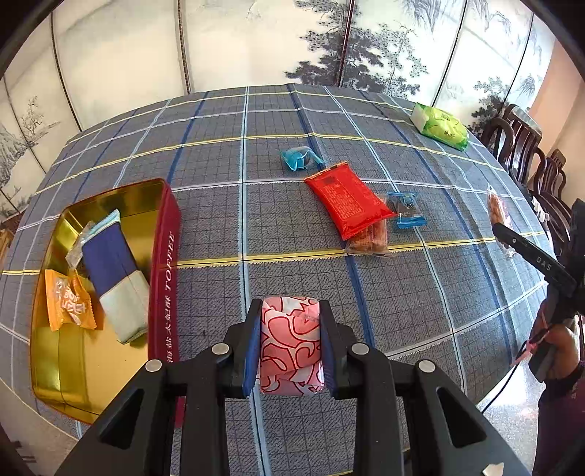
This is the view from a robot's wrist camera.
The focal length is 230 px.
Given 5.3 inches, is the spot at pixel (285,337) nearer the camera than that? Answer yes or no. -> Yes.
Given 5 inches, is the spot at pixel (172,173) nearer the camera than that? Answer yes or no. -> No.
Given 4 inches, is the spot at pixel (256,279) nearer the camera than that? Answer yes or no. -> No.
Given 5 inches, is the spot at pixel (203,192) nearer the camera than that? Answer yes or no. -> No.
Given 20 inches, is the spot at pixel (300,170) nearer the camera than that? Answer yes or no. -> Yes.
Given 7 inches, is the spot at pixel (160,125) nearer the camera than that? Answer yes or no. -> No.
